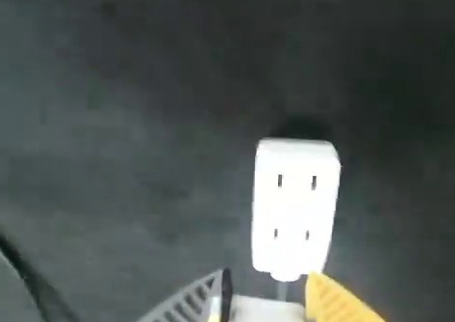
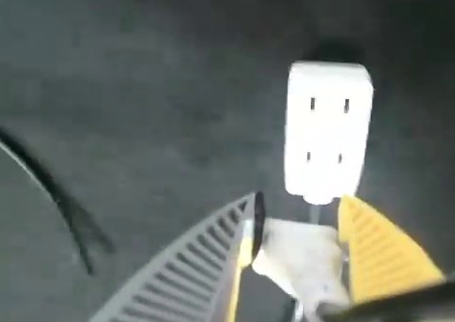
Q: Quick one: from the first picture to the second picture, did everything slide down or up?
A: Up.
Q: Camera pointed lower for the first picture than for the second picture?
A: No.
